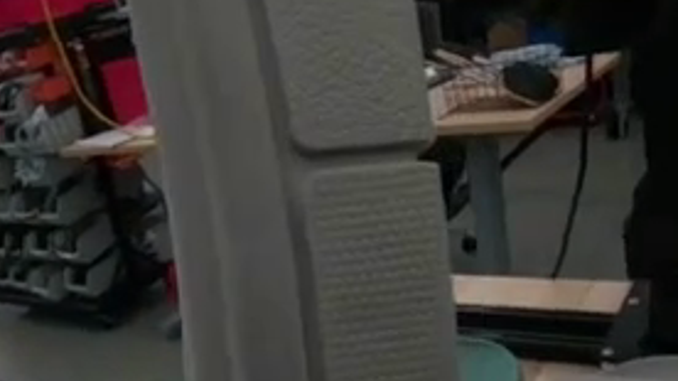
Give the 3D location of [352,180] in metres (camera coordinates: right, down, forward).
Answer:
(0.001, -0.001, 0.072)

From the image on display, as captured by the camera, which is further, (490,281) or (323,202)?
(490,281)

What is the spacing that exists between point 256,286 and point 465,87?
269.4 cm

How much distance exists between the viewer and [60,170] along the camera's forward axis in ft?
11.39

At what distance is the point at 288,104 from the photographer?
0.07 m

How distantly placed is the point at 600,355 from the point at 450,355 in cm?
74.8

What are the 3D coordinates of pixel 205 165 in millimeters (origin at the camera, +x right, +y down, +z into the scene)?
(-12, -2, 71)

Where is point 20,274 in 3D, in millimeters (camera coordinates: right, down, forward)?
(-1594, 409, 3819)

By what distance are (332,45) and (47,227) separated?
3.78 m

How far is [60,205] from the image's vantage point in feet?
11.39

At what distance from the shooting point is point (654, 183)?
2.235 feet

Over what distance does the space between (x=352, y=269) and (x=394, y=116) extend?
0.046 feet

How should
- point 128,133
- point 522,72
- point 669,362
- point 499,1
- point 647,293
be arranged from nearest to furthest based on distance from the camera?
point 499,1, point 669,362, point 647,293, point 522,72, point 128,133

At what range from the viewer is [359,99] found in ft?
0.24

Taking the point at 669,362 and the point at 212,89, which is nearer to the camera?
the point at 212,89

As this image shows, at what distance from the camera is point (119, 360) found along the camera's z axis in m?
3.22

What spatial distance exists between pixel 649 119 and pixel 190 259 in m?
0.63

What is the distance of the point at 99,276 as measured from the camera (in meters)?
3.61

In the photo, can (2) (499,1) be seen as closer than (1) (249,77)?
No

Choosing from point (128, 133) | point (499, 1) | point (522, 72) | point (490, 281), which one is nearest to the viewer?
point (499, 1)

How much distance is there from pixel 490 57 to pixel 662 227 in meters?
2.23

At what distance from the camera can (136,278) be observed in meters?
3.77

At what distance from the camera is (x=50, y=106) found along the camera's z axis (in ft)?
11.05
